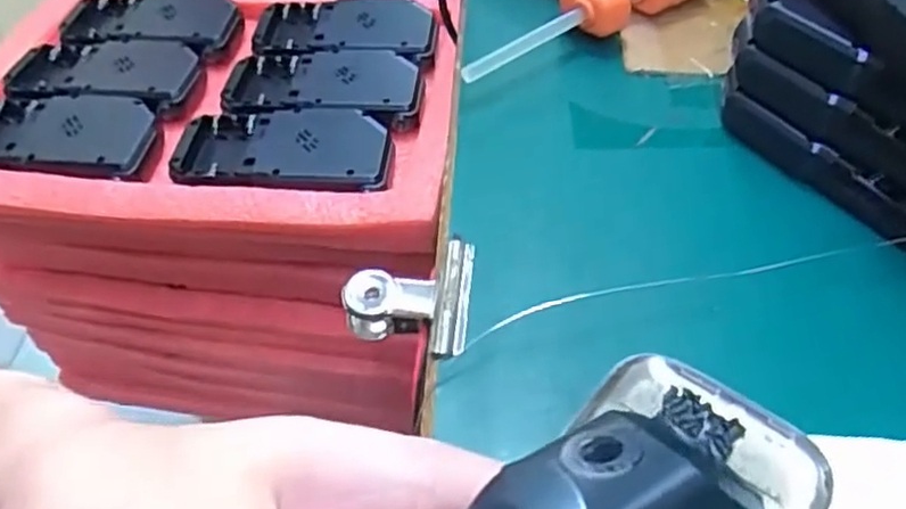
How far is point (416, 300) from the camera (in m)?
0.280
